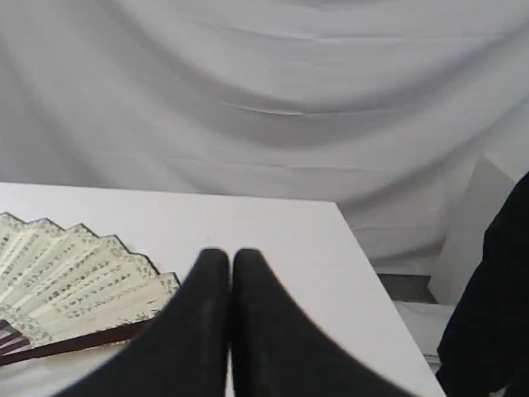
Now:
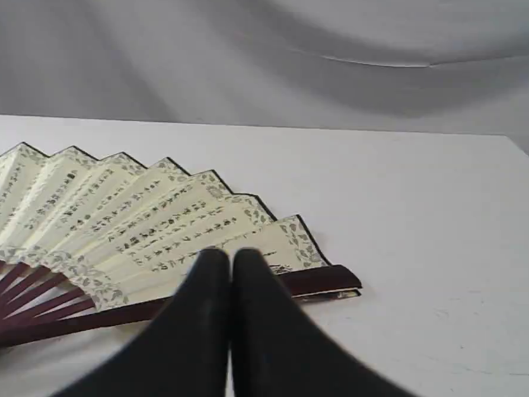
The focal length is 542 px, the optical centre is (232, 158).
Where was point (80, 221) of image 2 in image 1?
[15, 278]
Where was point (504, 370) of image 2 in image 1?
hidden
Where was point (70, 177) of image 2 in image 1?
[5, 239]
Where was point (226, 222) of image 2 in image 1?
[123, 277]
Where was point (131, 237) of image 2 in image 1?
[53, 291]
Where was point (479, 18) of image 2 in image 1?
[345, 79]
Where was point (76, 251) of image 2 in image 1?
[14, 303]
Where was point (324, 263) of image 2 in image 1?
hidden
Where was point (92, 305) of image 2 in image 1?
[28, 343]
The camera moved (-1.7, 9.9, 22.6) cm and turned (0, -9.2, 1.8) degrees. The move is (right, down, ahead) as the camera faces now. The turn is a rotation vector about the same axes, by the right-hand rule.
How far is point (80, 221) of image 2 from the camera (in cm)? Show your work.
Match in image 1: (15, 278)
Lens distortion: small
Corrected for the turn = (15, 278) rotated by (0, 9.2, -1.8) degrees = (114, 277)
Parallax in y = 277 - 221 = 56 px
Pixels from centre = 277 - 158 = 119 px
Depth = (focal length · move down - pixels from centre · move ahead) / parallax = (542 · 9.9 - 119 · 22.6) / 56 = (5365.8 - 2689.4) / 56 = 2676.4 / 56 = 47.8 cm
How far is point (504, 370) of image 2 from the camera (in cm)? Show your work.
Match in image 1: hidden, so can't triangulate
Depth by eye ≈ 36.1 cm
